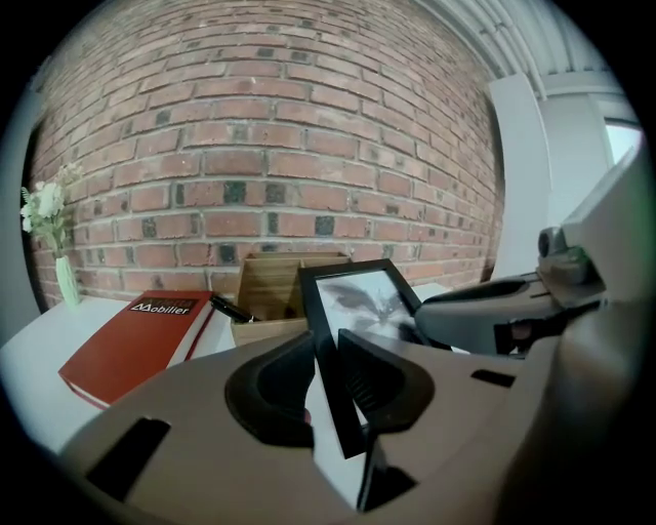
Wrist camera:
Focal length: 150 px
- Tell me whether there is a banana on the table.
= No, there is no banana on the table.
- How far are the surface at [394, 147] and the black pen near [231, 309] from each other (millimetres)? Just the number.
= 454
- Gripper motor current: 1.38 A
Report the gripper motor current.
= The gripper motor current is 1.38 A.
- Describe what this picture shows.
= A robot gripper is at a black picture frame on a white table, with a red book, a black pen, a wooden box and a vase of white flowers in front of a brick wall.
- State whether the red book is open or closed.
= closed
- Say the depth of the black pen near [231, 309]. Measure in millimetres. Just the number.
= 142
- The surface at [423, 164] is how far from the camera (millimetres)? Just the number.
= 350
